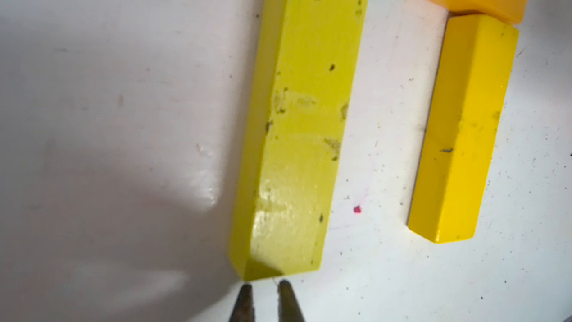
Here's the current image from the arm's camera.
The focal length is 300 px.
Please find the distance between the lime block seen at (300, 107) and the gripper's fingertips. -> I'd put it at 6 cm.
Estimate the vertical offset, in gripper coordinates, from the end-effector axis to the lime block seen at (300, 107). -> You'd move 5 cm up.
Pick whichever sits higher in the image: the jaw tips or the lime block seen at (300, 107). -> In the image, the lime block seen at (300, 107) appears higher than the jaw tips.
